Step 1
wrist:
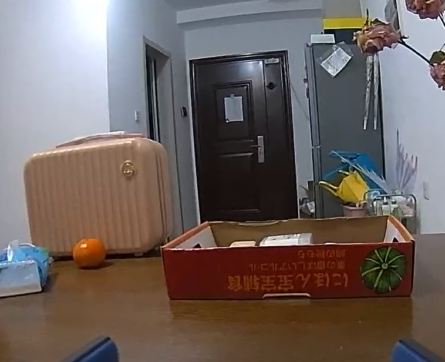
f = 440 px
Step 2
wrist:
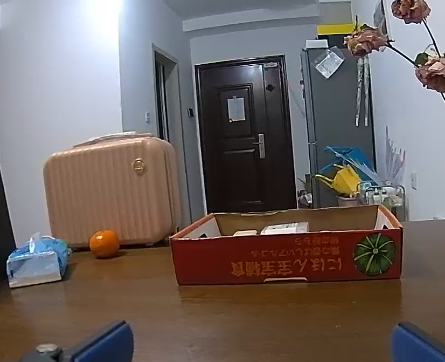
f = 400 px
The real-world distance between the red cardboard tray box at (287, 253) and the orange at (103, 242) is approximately 0.43 m.
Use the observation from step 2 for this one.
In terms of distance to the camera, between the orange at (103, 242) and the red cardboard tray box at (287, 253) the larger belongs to the orange.
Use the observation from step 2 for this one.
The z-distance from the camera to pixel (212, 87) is 5.18 m.
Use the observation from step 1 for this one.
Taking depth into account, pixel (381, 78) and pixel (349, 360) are 3.14 m apart.
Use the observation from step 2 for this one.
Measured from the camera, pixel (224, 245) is 0.55 m away.
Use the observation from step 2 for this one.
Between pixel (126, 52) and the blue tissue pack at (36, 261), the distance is 2.91 m.
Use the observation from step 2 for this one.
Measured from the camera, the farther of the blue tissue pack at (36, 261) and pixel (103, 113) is pixel (103, 113).
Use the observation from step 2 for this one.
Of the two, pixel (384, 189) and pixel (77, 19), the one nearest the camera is pixel (384, 189).
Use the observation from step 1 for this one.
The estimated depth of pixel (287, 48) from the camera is 4.99 m.
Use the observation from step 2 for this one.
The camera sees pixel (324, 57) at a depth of 3.23 m.
